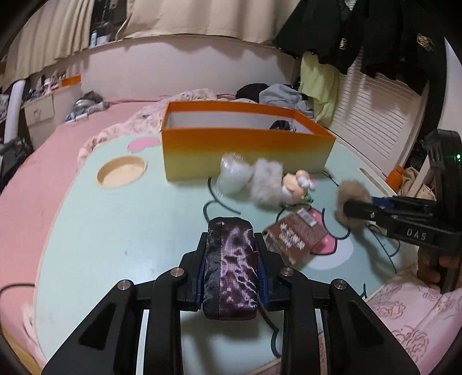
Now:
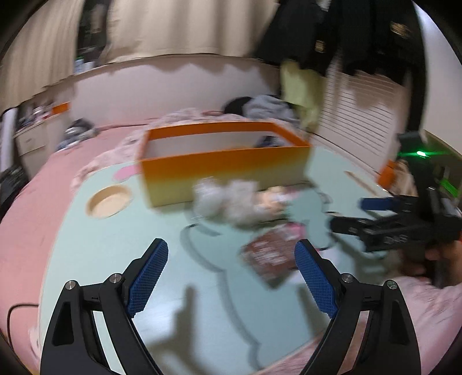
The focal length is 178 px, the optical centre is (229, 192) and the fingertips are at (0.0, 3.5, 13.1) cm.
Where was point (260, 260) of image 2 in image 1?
[287, 242]
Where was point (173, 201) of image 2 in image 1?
[190, 176]
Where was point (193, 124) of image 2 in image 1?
[214, 101]
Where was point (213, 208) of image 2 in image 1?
[237, 185]
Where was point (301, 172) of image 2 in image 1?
[323, 161]
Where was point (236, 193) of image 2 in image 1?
[262, 172]
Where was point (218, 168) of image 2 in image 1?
[241, 146]
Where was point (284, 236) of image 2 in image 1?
[308, 220]
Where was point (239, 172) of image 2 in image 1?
[261, 153]
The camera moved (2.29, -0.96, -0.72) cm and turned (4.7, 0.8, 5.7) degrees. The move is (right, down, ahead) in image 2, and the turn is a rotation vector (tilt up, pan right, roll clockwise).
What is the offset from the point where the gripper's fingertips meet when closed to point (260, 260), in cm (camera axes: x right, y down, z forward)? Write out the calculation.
Match in image 1: (287, 242)
Lens distortion: small
Corrected for the turn = (287, 242) rotated by (-4.7, -0.8, -5.7) degrees = (291, 252)
Disparity in x = 291 - 260 = 31 px
Pixels from centre = 291 - 229 = 62 px
Depth = (focal length · move right - pixels from centre · move ahead) / disparity = (178 · 2.29 - 62 · (-0.72)) / 31 = (407.62 - (-44.64)) / 31 = 452.26 / 31 = 14.6 cm
Right of the camera ≈ 2.7 cm
Down from the camera ≈ 6.0 cm
Offset = (right, down, depth) - fingertips = (2.7, 6.0, 14.6) - (0.0, 3.5, 13.1) = (2.7, 2.5, 1.5) cm
Between the fingers? no
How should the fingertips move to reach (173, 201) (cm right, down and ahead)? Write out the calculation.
Match in image 1: (190, 176)
Lens distortion: too large to triangulate
Depth ≈ 21.8 cm
Right of the camera ≈ -7.2 cm
Down from the camera ≈ 1.1 cm
Offset = (right, down, depth) - fingertips = (-7.2, 1.1, 21.8) - (0.0, 3.5, 13.1) = (-7.2, -2.4, 8.7) cm
Between the fingers? no
